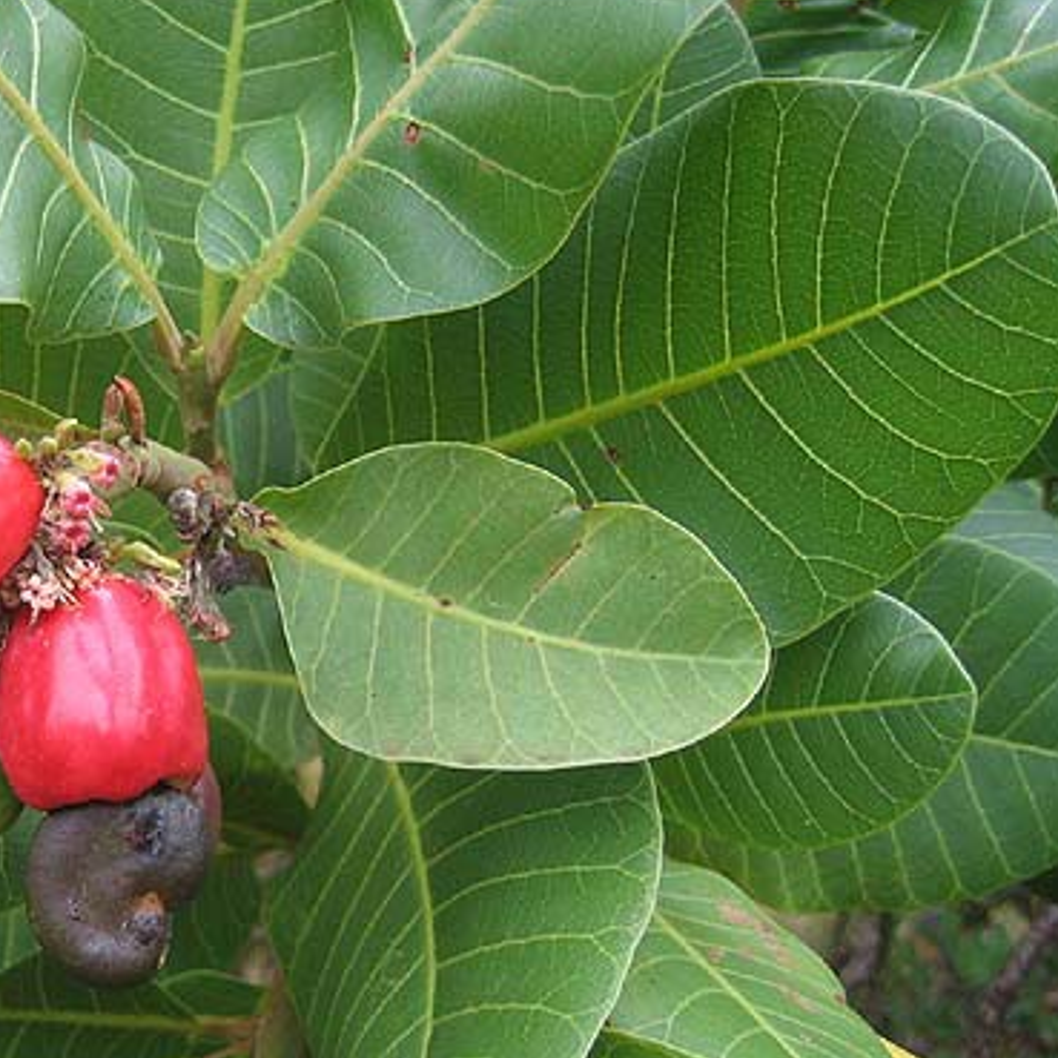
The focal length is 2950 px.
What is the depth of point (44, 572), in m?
0.484
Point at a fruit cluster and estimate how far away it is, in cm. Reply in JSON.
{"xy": [10, 678], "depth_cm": 47.9}
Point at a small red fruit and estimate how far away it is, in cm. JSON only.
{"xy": [98, 701], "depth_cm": 47.0}
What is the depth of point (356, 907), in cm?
57.1
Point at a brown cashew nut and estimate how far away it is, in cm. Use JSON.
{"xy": [121, 878], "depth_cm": 47.2}
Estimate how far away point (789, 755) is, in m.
0.587
